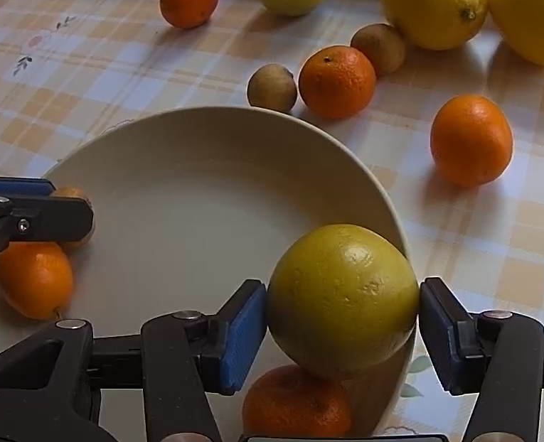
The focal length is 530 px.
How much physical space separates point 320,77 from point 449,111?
6.6cm

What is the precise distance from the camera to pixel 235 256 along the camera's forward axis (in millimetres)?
231

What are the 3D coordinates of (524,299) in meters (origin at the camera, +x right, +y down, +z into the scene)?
(0.097, 0.033, 0.190)

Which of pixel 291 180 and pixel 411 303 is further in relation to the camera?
pixel 291 180

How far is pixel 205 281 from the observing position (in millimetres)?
228

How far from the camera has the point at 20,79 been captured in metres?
0.362

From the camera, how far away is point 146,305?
22.9 centimetres

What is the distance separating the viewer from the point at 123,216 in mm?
258

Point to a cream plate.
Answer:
(197, 195)

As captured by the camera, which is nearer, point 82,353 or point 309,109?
point 82,353

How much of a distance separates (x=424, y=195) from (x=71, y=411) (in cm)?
19.1

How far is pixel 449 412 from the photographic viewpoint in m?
0.175

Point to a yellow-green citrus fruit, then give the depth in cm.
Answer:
[343,298], 12.4 cm

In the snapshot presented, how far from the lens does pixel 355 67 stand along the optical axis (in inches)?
9.60

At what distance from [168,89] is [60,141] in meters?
0.076

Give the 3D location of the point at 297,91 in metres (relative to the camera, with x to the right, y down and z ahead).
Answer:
(0.012, -0.066, 0.264)

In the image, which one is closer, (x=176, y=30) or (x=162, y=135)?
(x=162, y=135)

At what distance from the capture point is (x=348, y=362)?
0.416 ft

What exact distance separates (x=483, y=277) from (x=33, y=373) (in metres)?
0.171
